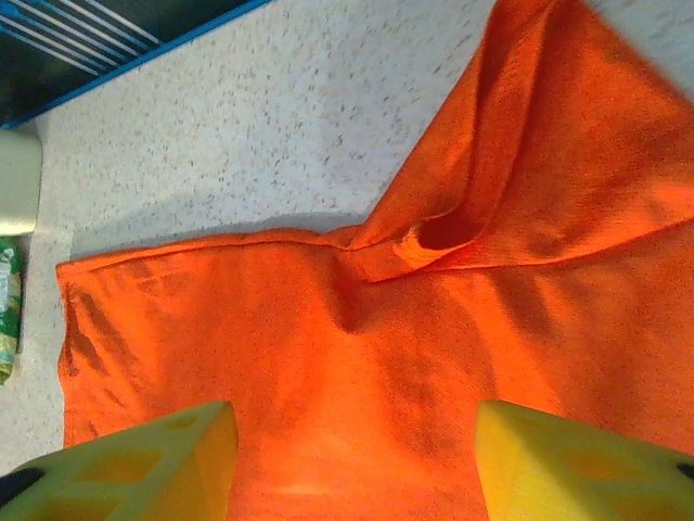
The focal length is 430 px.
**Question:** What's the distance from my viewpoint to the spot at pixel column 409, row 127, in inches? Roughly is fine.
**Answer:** 9 inches

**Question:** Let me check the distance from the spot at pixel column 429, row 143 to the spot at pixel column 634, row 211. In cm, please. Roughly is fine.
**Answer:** 10 centimeters

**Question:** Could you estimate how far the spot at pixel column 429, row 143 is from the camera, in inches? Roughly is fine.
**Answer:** 8 inches

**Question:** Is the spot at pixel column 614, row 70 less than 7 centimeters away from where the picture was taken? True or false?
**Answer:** False

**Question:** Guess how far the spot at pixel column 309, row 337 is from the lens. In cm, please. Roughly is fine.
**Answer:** 25 centimeters

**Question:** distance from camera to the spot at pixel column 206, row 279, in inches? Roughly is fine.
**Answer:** 12 inches

